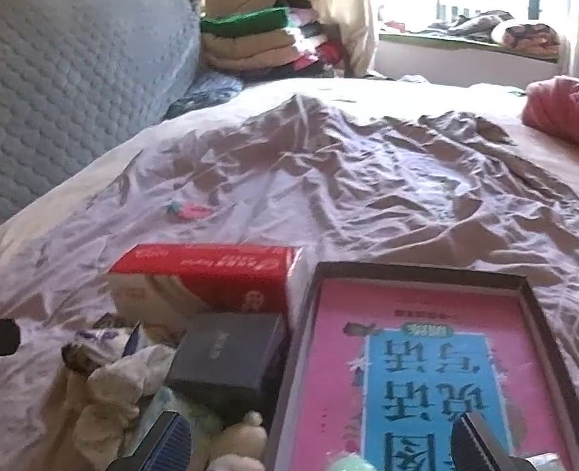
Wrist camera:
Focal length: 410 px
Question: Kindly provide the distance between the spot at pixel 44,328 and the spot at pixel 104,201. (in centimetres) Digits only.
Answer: 31.8

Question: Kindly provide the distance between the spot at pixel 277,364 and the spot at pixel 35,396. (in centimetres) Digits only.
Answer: 23.2

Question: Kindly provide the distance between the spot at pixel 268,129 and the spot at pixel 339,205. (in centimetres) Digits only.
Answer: 28.7

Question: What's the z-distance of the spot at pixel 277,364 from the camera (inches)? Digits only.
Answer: 11.4

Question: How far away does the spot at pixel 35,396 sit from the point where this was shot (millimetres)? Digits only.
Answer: 303

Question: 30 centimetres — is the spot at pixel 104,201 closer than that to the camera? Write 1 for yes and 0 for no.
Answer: 0

